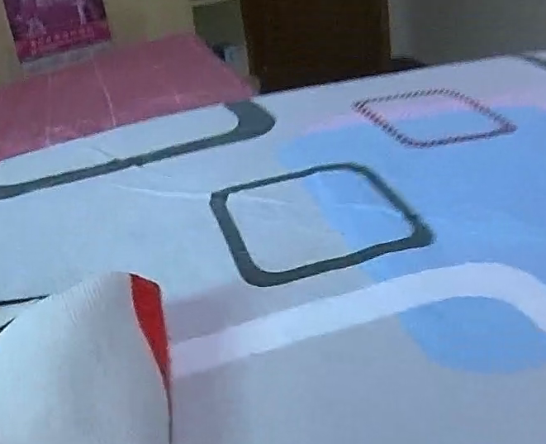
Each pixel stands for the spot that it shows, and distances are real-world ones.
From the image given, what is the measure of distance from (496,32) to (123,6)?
1.626 metres

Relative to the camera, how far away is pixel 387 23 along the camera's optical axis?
3357mm

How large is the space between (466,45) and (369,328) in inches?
115.75

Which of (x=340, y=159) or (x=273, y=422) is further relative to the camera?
(x=340, y=159)

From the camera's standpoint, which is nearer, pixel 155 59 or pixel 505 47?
pixel 155 59

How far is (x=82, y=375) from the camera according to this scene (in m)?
0.231

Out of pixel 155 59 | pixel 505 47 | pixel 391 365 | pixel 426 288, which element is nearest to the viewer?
pixel 391 365

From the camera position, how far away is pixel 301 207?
0.359 metres

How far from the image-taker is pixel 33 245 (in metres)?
0.349

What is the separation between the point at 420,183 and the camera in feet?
1.235

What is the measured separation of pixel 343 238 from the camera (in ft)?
1.068

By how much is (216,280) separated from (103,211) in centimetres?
11.7

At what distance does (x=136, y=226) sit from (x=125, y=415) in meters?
0.161

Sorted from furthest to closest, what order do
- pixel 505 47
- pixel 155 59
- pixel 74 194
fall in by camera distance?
1. pixel 505 47
2. pixel 155 59
3. pixel 74 194

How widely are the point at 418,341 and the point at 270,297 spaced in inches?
2.85

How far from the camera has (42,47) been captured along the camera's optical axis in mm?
2332

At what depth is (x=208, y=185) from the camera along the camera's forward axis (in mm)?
396

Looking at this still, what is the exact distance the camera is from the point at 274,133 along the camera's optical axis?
468mm

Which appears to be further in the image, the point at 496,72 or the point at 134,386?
the point at 496,72

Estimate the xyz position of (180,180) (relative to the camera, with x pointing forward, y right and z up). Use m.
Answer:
(0.407, -0.060, 0.028)

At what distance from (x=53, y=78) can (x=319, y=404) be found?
1.736 m

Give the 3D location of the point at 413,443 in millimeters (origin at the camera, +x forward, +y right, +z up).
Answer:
(202, 51, -74)

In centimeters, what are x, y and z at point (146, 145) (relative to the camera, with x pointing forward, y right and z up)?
(47.4, -9.6, 6.2)
